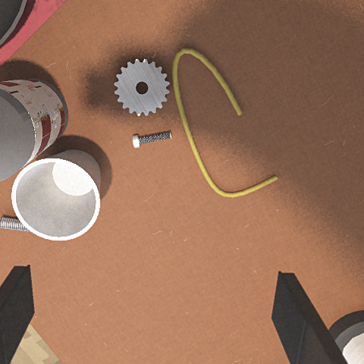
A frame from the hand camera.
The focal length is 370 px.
Measured from the camera, the cup at (58, 195) is 370 mm away.
Of the gear at (130, 89) and the point at (110, 249), the one with the larger depth is the point at (110, 249).
The point at (62, 341) and the point at (215, 89) differ in depth, and the closer of them is the point at (215, 89).
From the viewpoint of this photo, the point at (359, 189) is 403 mm away.
The bolt at (149, 138) has a depth from the camera of 363 mm.
Going straight from the gear at (130, 89) to the cup at (58, 195) covers 128 mm.
By my estimate, the point at (321, 132) is 381 mm from the camera.
The camera's distance to the point at (146, 259) comes out to 414 mm.
